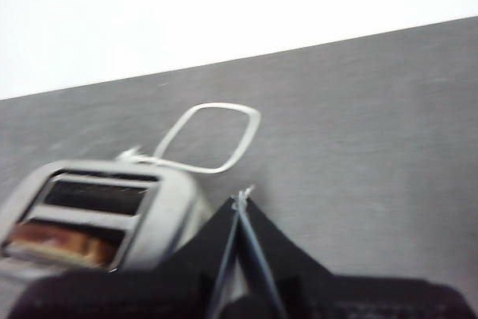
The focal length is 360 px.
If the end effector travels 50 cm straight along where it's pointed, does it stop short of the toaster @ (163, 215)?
No.
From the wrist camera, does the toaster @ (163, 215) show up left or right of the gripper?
Should be left.
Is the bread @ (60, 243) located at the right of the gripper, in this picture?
No.
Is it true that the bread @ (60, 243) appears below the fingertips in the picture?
Yes.
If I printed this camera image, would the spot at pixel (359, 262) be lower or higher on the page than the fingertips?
The spot at pixel (359, 262) is lower in the camera image.
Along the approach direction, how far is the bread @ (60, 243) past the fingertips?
Still 0.194 m.
